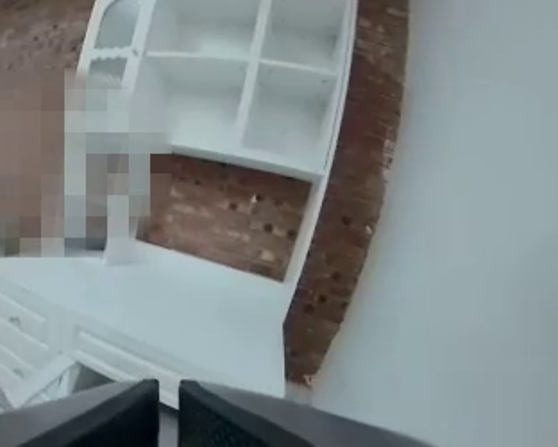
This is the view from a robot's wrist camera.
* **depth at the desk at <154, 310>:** 70.5 cm.
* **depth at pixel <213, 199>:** 118.3 cm.
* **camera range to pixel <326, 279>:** 122.6 cm.
